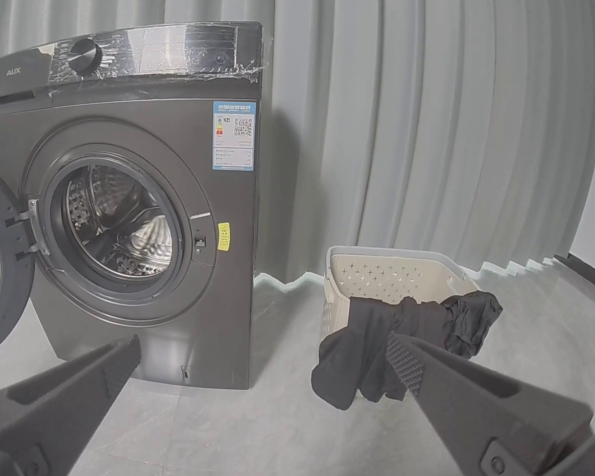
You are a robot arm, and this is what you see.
From where the picture was taken, point x=286, y=72 is about 84.6cm away.
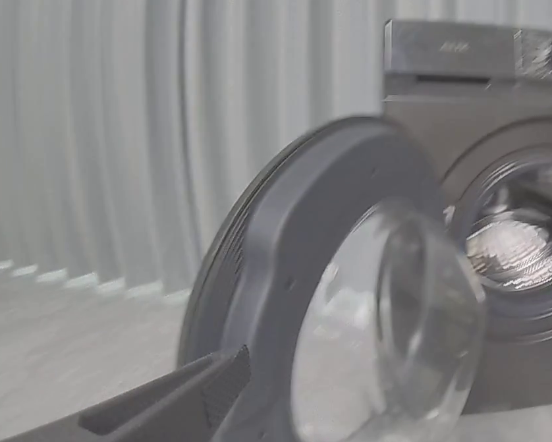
From where the picture was taken, point x=531, y=161 is about 45.2cm away.
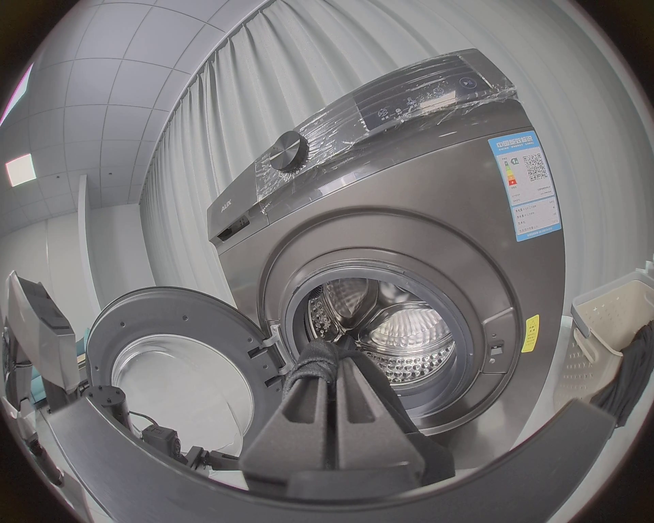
From where the picture was taken, point x=305, y=311 is about 37.5cm away.
